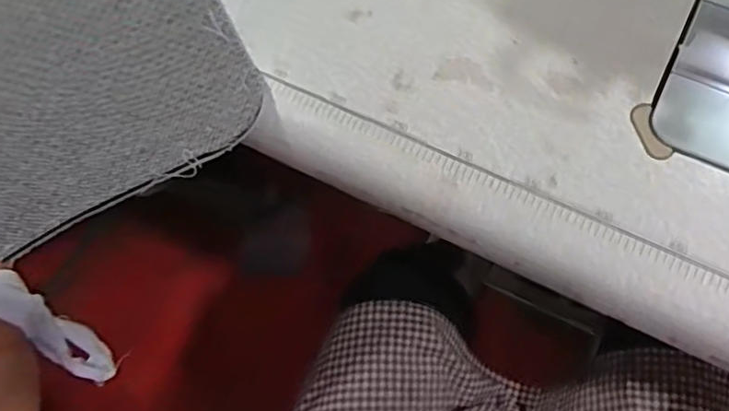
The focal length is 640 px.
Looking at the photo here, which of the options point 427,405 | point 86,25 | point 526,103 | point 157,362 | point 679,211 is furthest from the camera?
point 157,362

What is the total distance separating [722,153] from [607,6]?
13.3cm

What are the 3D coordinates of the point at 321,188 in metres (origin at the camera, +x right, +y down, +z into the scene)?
(-0.076, -0.034, 1.258)

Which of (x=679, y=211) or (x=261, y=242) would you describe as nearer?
(x=679, y=211)

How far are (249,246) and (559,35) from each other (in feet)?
3.02

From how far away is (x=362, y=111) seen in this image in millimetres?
450

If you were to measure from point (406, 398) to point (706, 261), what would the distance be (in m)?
0.28

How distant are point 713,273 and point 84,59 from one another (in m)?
0.45

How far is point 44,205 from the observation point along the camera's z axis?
0.44 metres

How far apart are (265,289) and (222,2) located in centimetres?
84.5

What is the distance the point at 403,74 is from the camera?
0.45 meters

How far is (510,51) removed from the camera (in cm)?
43.9

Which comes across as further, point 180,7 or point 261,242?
point 261,242

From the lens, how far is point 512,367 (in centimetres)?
107.1

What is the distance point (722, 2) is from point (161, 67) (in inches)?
15.75

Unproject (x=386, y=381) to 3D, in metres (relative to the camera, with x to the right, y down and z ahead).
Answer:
(0.021, 0.149, 0.552)

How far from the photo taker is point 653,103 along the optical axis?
1.331ft

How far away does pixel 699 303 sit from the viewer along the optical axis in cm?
36.5

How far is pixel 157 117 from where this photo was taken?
456 mm

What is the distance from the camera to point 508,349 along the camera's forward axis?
1.07 m

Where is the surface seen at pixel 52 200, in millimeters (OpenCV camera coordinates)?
(-195, -4, 443)

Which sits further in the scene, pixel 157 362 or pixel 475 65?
pixel 157 362

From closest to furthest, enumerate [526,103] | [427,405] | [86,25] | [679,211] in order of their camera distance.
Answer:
[679,211] → [526,103] → [86,25] → [427,405]
